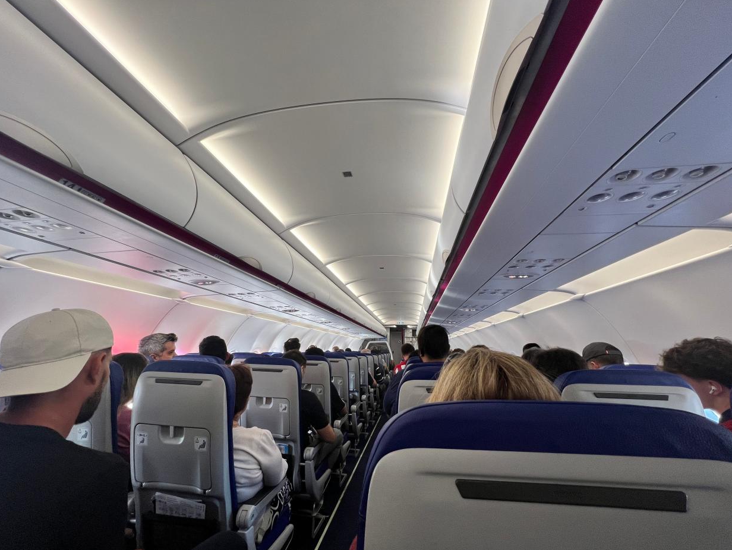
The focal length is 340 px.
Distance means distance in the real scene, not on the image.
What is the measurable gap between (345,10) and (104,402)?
325 centimetres

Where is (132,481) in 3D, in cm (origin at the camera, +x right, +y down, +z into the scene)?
(-175, 155, 259)

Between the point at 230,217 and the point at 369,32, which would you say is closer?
the point at 369,32

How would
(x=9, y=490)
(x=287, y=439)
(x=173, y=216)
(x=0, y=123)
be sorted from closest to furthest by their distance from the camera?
(x=9, y=490)
(x=0, y=123)
(x=173, y=216)
(x=287, y=439)

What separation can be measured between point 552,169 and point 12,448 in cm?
275

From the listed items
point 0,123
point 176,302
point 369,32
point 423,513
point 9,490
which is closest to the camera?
point 423,513

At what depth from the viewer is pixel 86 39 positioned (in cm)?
217

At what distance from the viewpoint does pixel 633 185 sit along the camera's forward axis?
2247mm

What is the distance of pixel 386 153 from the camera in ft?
12.4

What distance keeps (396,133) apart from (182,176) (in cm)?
201

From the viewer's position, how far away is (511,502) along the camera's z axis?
85 cm

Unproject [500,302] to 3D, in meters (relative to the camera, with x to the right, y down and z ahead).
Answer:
(2.87, 0.58, 7.36)

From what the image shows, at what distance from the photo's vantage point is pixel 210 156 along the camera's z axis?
3.49 meters

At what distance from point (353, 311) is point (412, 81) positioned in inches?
425

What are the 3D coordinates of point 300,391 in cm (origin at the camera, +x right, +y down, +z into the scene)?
(-74, 132, 390)

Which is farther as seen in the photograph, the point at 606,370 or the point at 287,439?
the point at 287,439

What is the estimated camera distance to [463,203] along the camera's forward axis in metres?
3.14

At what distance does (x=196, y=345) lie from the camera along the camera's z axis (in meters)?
10.1

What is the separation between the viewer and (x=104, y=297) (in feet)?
21.6

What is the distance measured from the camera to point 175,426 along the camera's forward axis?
2.44 m

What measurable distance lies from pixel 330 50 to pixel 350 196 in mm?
2491

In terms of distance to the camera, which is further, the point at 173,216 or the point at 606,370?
the point at 173,216

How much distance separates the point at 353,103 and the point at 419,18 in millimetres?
862
